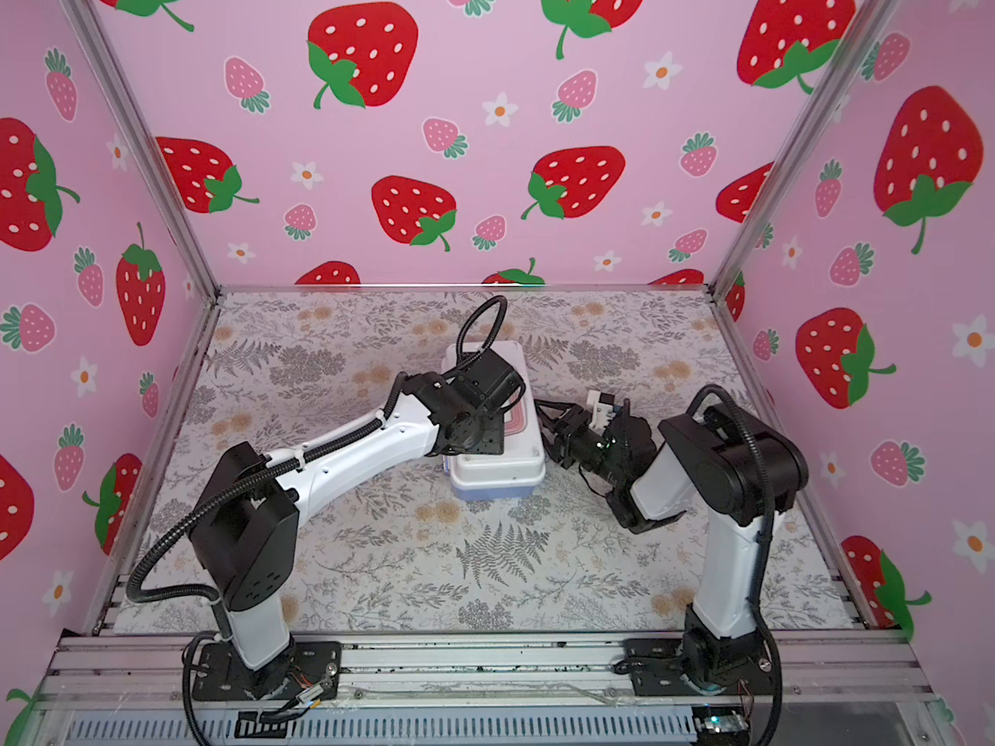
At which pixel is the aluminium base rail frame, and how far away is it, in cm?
(563, 663), 77.2 cm
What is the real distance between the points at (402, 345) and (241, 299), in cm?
40.1
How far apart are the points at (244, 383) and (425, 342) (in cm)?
37.7
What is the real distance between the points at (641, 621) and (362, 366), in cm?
66.5
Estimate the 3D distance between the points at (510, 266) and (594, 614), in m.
0.727
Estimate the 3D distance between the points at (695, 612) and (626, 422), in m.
0.258
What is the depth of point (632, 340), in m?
1.152
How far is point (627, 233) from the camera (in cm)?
117.0
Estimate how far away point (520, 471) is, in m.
0.845
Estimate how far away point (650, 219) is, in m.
1.142
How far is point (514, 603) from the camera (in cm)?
81.6
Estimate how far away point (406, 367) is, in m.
1.102
